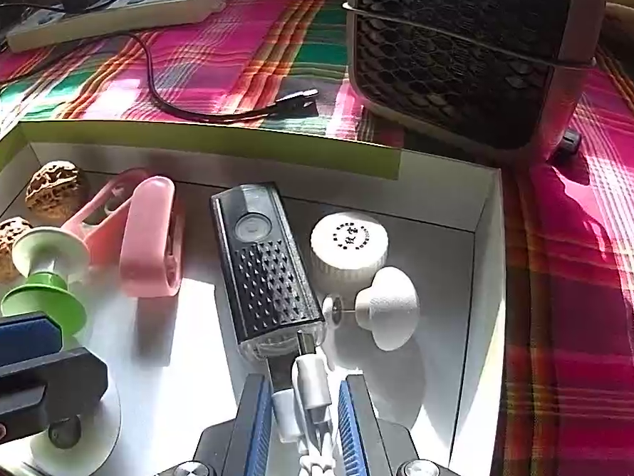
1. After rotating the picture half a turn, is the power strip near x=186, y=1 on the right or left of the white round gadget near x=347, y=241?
Right.
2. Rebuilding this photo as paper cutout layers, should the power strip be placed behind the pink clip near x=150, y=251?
Yes.
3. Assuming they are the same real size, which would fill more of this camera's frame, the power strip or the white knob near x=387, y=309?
The white knob.
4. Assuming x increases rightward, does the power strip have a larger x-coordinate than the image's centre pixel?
No.
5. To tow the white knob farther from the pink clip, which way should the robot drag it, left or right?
Right.
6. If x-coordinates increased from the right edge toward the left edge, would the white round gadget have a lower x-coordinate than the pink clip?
Yes.
